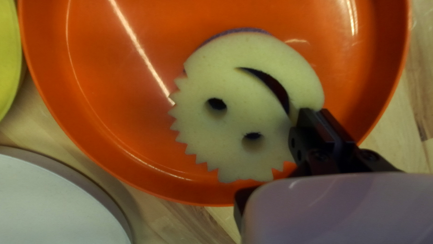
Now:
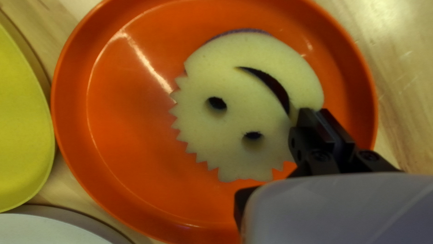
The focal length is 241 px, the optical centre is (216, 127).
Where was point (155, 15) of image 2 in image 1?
out of view
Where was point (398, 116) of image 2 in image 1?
[425, 57]
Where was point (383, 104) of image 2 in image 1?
[411, 41]
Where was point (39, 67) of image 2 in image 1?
out of view
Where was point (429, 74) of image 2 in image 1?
out of view
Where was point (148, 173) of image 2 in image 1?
[135, 112]
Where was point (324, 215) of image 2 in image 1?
on the gripper
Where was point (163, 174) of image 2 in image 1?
[152, 115]
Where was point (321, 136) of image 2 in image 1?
on the gripper
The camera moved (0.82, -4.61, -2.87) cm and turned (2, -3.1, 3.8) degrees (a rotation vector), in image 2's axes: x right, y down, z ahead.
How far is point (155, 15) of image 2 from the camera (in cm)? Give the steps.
Same point in image 1: out of view, so can't triangulate
Depth ≈ 17.1 cm
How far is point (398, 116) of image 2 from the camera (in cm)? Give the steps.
Same point in image 1: (425, 57)
Lens distortion: small
Without the rotation = (425, 57) rotated by (-2, 3.1, -3.8) degrees = (441, 48)
Disparity in y = 48 − 116 = -68 px
Pixels from centre = 48 − 127 = -79 px
Depth = (focal length × move down − pixels from centre × move ahead) ÷ disparity = (241 × (-4.61) − (-79) × (-2.87)) ÷ (-68) = (-1111.01 − 226.73) ÷ (-68) = -1337.74 ÷ (-68) = 19.7 cm
